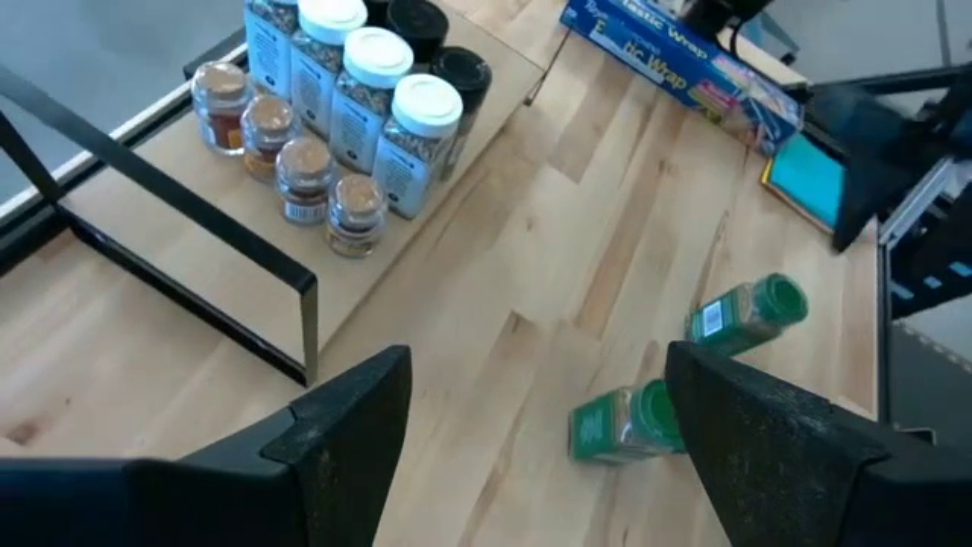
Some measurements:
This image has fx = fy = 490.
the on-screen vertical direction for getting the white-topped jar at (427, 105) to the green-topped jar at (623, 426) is down
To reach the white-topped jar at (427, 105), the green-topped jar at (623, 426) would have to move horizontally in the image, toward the left.
